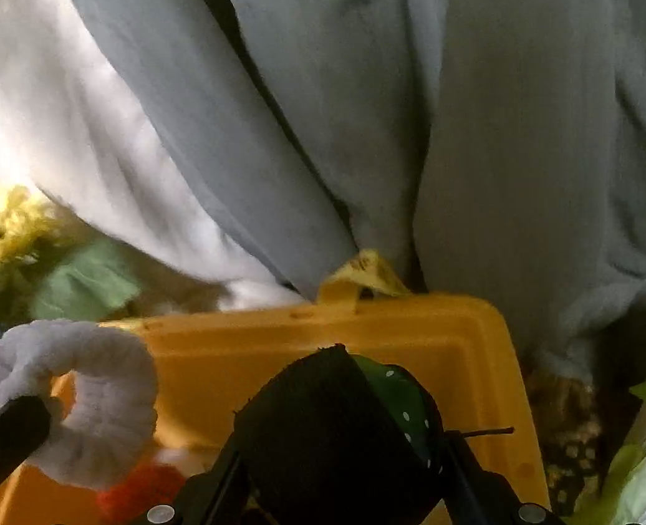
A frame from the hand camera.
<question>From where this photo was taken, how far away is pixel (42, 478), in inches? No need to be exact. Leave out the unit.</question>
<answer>7</answer>
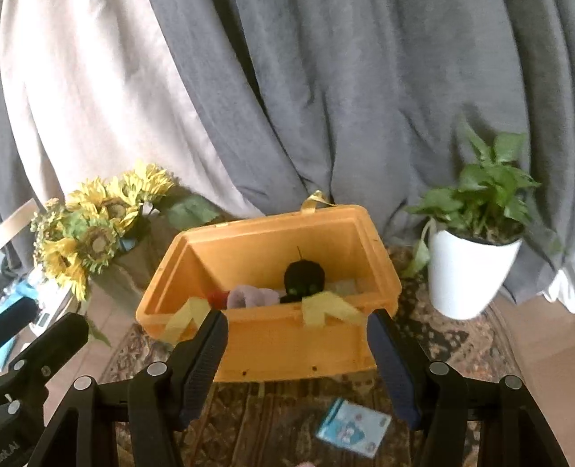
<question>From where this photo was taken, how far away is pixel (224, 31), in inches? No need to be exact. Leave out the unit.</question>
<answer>12</answer>
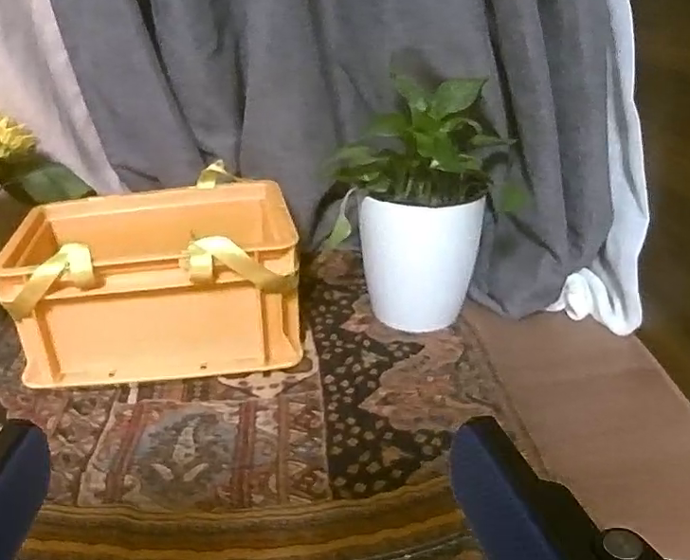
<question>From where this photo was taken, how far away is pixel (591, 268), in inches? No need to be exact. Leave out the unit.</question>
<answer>26</answer>
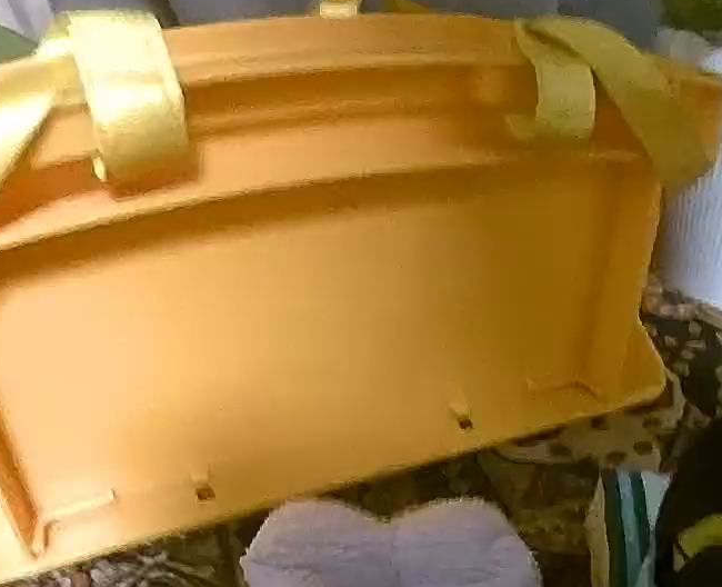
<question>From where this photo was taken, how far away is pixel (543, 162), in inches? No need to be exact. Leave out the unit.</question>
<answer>8</answer>
